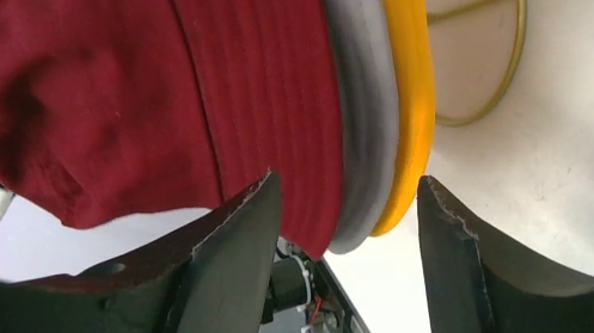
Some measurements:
1. Should the gripper head right in the camera's view if it wants to get sideways closer to the dark red hat at x=159, y=66?
No.
2. Dragging the dark red hat at x=159, y=66 to the right in the image: away from the centre or toward the centre?
Toward the centre.
